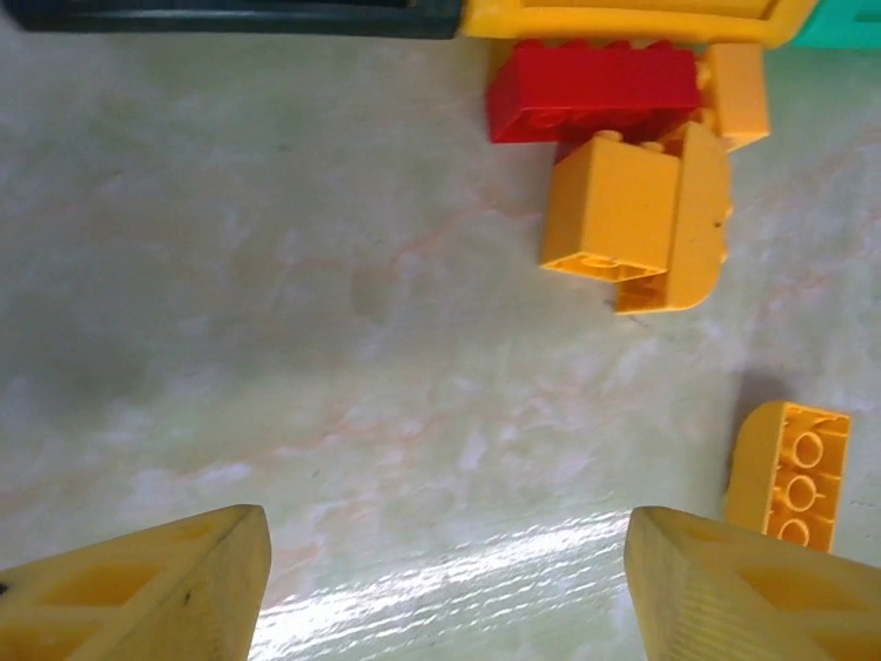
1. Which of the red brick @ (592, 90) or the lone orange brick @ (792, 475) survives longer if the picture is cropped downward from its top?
the lone orange brick
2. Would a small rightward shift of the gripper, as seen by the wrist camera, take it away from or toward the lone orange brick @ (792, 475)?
toward
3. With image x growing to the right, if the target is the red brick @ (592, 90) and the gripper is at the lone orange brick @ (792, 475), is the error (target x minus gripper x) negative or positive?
negative
